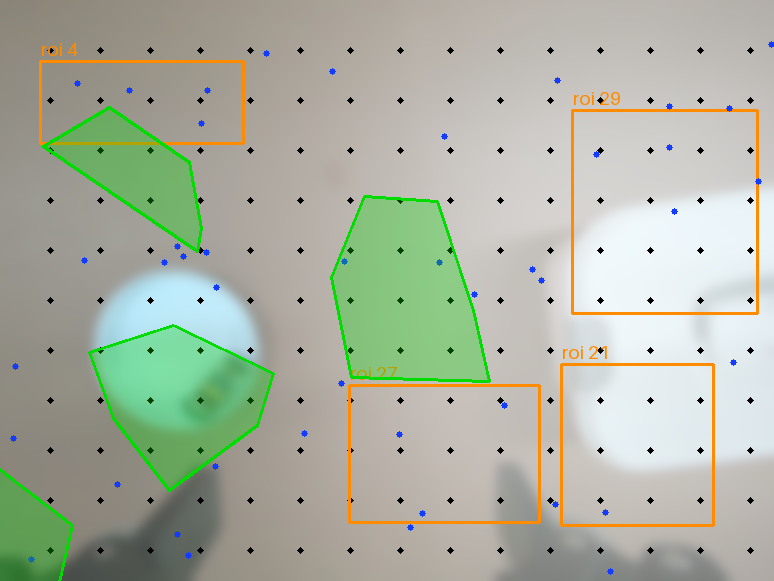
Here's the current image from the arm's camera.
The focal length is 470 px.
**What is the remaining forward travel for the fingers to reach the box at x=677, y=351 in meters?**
0.238 m

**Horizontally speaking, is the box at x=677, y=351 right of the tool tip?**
yes

